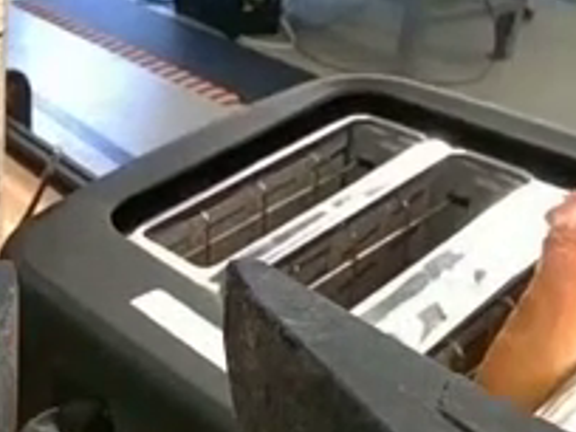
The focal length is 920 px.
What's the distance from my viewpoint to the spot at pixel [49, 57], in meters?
Approximately 3.362 meters
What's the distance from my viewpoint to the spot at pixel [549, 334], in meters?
Approximately 0.286 meters
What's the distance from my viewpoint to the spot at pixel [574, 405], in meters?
Approximately 0.274 meters
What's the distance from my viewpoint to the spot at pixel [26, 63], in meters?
Approximately 3.304 meters
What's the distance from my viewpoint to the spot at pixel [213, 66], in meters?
Approximately 3.487 meters
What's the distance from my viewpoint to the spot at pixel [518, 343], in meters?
Approximately 0.288 meters
